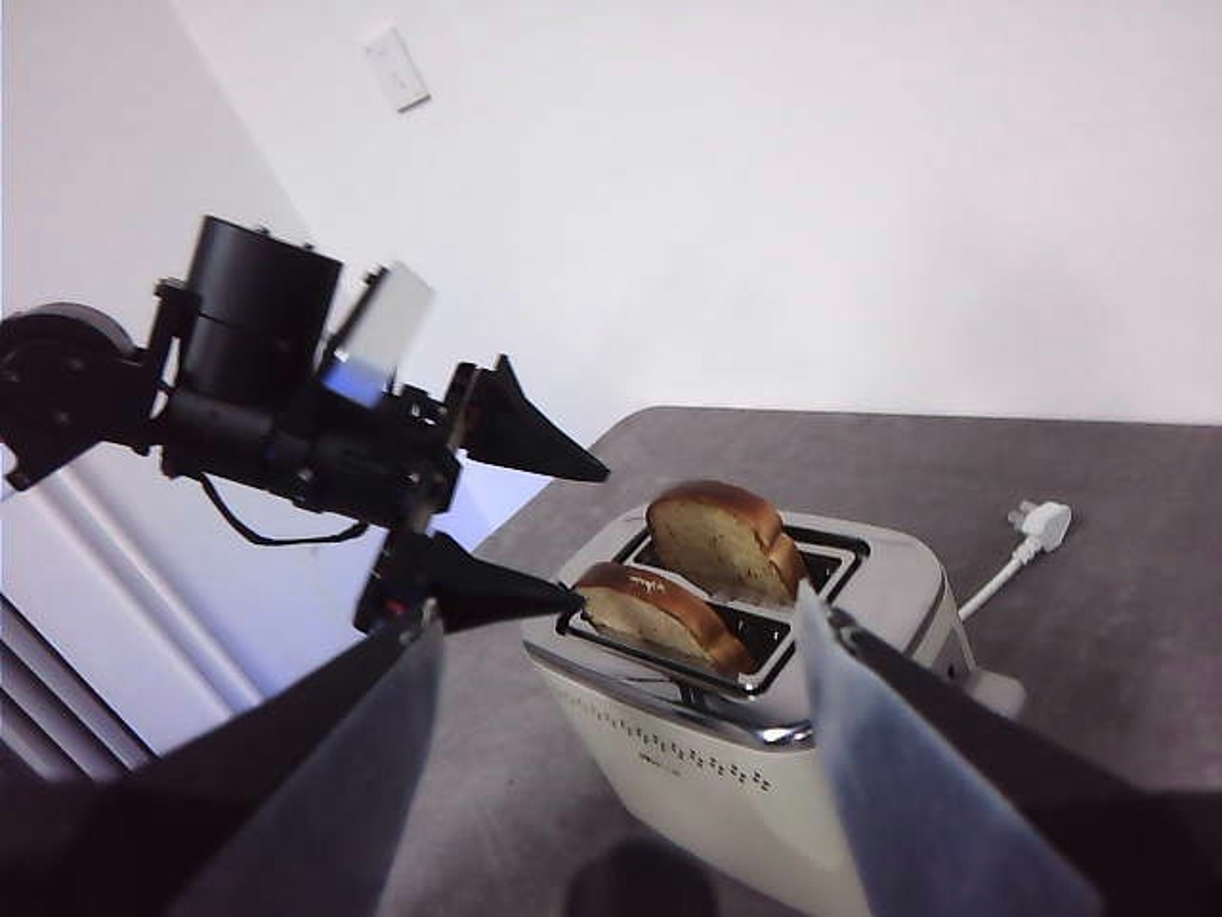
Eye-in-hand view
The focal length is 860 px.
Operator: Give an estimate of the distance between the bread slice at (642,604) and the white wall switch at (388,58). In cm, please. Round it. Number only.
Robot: 98
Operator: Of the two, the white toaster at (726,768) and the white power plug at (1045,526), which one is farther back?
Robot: white power plug
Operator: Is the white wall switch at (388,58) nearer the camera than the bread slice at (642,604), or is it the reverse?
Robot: bread slice
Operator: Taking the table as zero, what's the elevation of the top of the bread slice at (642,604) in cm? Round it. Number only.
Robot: 22
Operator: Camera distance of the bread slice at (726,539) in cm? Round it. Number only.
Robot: 50
